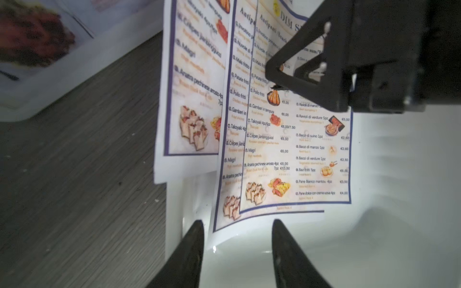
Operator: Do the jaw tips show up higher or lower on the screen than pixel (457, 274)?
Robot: Higher.
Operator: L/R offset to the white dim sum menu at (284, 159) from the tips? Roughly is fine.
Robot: Right: 5 cm.
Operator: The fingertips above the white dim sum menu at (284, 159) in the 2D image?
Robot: No.
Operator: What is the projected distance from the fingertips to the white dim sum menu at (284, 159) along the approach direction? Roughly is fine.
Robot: 8 cm.
